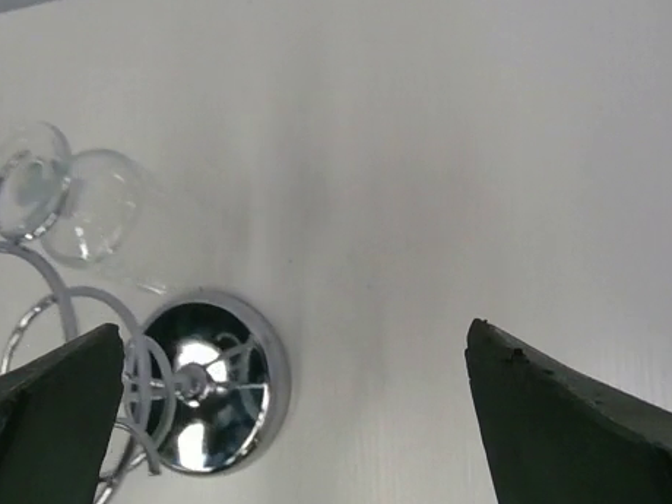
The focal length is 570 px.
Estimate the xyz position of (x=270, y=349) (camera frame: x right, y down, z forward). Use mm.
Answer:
(-51, 76, 444)

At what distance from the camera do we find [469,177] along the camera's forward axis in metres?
0.43

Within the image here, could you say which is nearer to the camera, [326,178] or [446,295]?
[446,295]

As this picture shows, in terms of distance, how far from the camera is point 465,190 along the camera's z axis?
42.8cm

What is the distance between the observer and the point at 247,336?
1.464 feet

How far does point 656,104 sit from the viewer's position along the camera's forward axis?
0.40 meters

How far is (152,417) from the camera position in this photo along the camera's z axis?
1.513ft

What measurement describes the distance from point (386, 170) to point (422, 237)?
0.201 ft

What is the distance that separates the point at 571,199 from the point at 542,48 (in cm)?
11.6

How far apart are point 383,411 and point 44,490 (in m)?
0.34

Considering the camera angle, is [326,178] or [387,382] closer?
[387,382]

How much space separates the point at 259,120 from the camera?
492 mm

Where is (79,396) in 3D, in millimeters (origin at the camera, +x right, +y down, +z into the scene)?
(-53, 30, 116)

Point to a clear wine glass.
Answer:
(95, 206)

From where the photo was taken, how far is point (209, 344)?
45.2cm

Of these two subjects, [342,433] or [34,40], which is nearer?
[342,433]

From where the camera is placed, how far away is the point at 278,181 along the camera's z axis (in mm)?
476

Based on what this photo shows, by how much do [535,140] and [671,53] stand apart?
0.344ft
